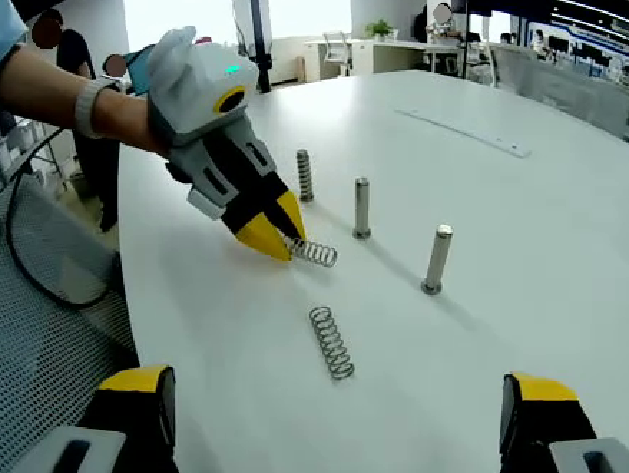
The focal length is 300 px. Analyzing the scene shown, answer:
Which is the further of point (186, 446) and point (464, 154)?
point (464, 154)

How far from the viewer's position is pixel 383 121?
55.8cm

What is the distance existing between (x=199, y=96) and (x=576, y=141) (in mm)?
758

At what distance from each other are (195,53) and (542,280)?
0.33 meters

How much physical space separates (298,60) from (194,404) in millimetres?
4969

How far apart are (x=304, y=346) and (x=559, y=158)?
542mm

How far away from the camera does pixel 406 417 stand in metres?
0.15

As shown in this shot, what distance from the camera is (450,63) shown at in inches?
126.96

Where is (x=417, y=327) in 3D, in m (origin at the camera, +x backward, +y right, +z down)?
(-0.204, 0.074, 0.066)

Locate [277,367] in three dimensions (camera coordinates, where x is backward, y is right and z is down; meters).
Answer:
(-0.190, -0.025, 0.088)

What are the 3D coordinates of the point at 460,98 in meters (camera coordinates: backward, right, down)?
(-0.716, 0.405, -0.386)

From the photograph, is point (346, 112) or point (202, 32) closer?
point (346, 112)

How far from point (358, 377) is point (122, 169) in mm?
563

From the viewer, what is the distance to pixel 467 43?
8.917ft

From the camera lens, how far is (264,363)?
0.19m

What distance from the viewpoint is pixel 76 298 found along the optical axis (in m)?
0.21

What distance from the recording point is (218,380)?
0.18m

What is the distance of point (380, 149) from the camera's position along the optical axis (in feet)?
1.46

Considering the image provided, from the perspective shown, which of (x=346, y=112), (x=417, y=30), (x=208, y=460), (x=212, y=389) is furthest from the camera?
(x=417, y=30)

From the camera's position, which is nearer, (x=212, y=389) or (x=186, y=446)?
(x=186, y=446)

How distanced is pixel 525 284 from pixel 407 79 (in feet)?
3.06

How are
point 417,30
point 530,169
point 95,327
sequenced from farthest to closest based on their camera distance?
point 417,30 > point 530,169 > point 95,327

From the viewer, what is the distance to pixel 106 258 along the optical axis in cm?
29.4
